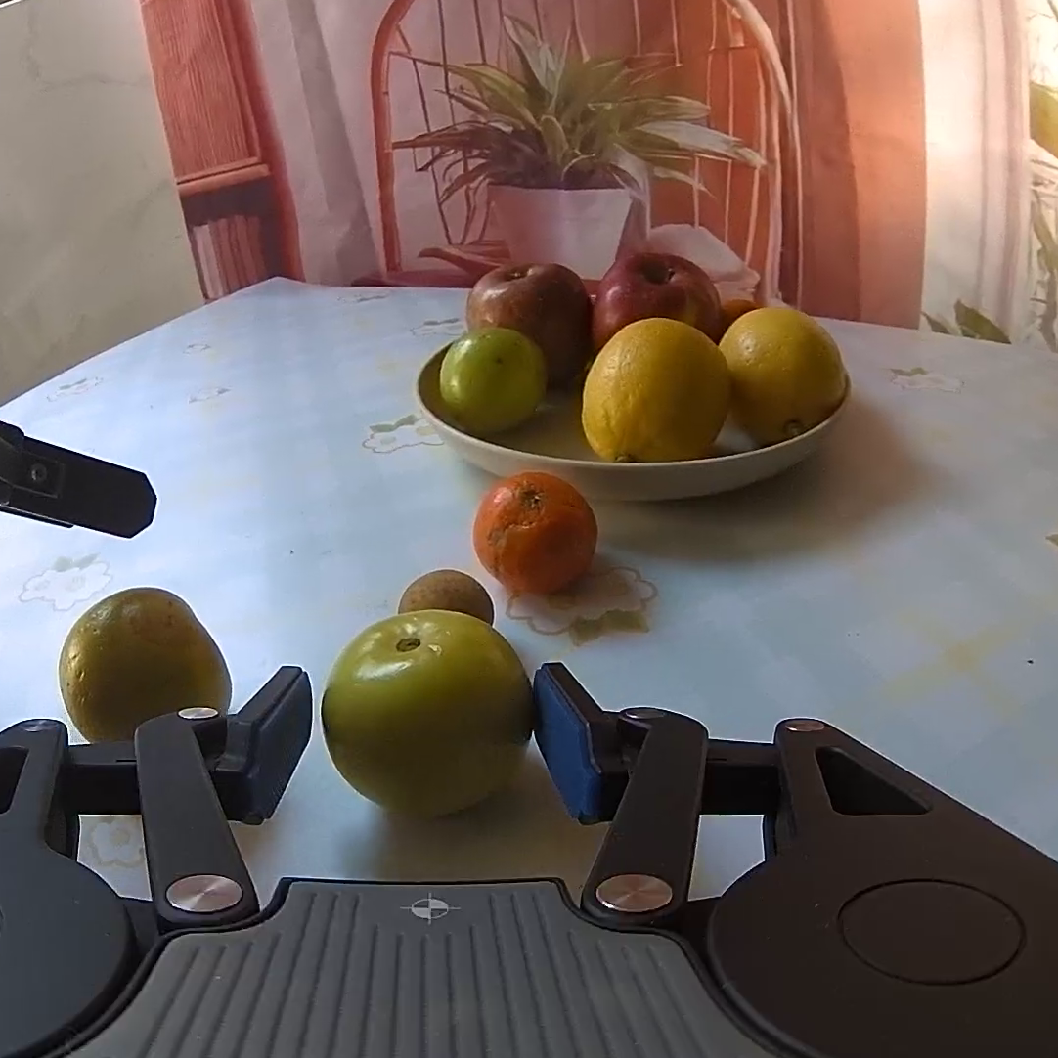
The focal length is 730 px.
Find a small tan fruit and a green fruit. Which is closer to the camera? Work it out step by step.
Small tan fruit: pixel (441, 591), depth: about 20.2 cm
Green fruit: pixel (137, 656), depth: about 16.7 cm
Comparison: 16.7 < 20.2
Closer to the camera: green fruit
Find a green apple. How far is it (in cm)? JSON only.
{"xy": [424, 710], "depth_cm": 12.5}
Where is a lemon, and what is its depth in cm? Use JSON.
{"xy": [658, 392], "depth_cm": 24.0}
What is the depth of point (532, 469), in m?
0.26
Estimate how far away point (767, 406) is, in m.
0.25
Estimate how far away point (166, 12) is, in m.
0.69
